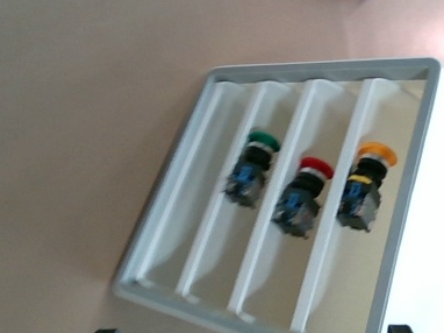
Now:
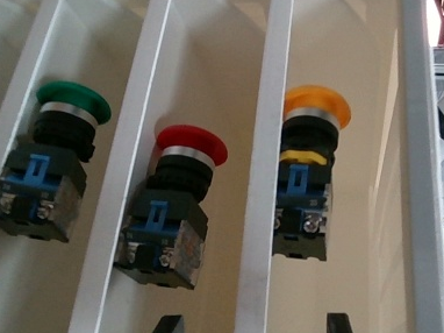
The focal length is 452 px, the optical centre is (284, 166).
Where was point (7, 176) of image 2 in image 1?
[232, 175]
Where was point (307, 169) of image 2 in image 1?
[360, 185]
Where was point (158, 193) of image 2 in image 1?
[294, 190]
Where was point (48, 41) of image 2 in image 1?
[255, 110]
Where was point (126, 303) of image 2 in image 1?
[275, 238]
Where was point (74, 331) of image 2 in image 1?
[251, 242]
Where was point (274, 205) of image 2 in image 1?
[339, 200]
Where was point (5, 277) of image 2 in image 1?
[227, 221]
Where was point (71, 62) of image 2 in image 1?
[265, 119]
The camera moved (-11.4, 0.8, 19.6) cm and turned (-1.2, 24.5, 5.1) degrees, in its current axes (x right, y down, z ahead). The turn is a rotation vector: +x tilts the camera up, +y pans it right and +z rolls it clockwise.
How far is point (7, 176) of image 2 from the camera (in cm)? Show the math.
In image 1: (232, 175)
Lens distortion: small
With the camera's turn undone = (232, 175) rotated by (1.2, -24.5, -5.1) degrees = (13, 181)
Shift in x = 13 - 7 = 6 px, too small to triangulate
Estimated depth ≈ 20.7 cm
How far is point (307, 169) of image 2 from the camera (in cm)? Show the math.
In image 1: (360, 185)
Lens distortion: small
With the camera's turn undone = (360, 185) rotated by (1.2, -24.5, -5.1) degrees = (165, 178)
Shift in x = 165 - 307 = -142 px
Pixels from centre = 165 - 284 = -119 px
Depth = (focal length * move right - pixels from centre * move ahead) / shift = (452 * (-11.4) - (-119) * 19.6) / (-142) = (-5152.8 - (-2332.4)) / (-142) = -2820.4 / (-142) = 19.9 cm
